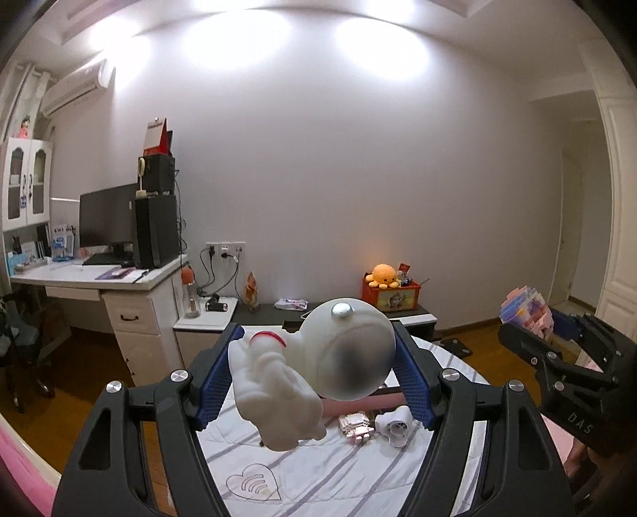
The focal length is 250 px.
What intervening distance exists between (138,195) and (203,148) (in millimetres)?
492

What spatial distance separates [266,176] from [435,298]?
146.7cm

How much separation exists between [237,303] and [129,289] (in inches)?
27.43

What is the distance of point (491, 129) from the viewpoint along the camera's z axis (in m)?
1.44

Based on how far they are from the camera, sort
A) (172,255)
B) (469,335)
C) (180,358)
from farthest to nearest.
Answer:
(469,335)
(172,255)
(180,358)

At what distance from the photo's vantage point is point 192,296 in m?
1.16

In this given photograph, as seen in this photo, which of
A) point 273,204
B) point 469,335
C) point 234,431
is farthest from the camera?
point 469,335

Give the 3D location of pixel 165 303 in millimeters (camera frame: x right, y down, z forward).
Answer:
(-700, 201, 1014)

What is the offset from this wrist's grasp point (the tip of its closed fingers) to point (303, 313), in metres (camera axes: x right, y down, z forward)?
(-0.049, 0.258, 1.235)

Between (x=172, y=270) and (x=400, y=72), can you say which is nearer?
(x=172, y=270)

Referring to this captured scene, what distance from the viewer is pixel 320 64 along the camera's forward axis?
1.19m

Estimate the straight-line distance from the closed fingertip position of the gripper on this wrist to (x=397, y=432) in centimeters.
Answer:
28.4

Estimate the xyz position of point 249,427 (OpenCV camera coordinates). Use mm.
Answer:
(-95, 251, 302)

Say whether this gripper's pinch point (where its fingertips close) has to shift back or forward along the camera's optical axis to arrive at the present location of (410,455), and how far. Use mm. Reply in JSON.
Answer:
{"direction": "forward", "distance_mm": 112}

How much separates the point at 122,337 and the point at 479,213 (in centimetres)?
247.2

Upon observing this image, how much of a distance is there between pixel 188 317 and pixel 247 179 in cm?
83.3

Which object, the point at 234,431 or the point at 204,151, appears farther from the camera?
the point at 204,151

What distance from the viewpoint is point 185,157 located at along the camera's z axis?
1227mm

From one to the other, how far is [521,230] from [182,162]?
283.5cm

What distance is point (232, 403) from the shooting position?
1.144ft

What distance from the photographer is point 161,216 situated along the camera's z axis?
105.2cm

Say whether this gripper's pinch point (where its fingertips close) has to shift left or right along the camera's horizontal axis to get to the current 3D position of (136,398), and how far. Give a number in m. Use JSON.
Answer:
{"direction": "left", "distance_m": 0.060}

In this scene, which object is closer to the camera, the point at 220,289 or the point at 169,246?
the point at 169,246

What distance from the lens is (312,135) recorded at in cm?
130.8

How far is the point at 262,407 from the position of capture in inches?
2.75

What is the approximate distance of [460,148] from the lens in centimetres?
145.0

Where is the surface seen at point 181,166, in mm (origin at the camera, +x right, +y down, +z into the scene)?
(-779, -564, 1236)
